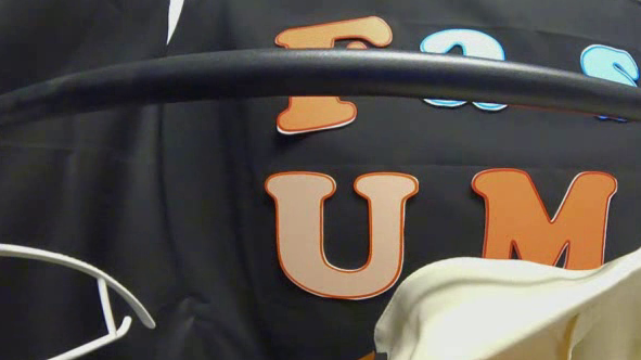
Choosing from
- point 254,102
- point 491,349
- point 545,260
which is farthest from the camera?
point 254,102

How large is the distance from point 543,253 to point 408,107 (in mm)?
501

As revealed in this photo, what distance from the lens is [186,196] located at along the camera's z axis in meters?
0.866

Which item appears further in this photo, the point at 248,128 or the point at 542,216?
the point at 248,128

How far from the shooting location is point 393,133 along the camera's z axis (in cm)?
77.1

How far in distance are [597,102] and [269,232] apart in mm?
796

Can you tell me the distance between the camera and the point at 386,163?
766 millimetres

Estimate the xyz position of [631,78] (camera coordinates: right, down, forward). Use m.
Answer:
(0.825, -0.344, 0.624)

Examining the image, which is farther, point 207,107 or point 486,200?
point 207,107

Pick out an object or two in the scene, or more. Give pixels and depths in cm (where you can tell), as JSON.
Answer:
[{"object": "black rail", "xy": [349, 71], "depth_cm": 12.8}, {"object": "empty white hanger", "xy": [13, 251]}, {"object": "cream garment", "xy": [566, 321]}]

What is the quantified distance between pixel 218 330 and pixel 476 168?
82.5 centimetres

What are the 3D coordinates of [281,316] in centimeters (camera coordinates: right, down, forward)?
(-11.7, 40.1, 84.7)

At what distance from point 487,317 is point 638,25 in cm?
122.8

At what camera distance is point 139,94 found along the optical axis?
0.137 meters

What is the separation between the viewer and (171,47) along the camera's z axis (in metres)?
0.939

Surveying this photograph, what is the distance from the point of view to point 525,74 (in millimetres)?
121

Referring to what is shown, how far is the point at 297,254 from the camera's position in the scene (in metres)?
0.807

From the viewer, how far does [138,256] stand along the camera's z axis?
0.722m
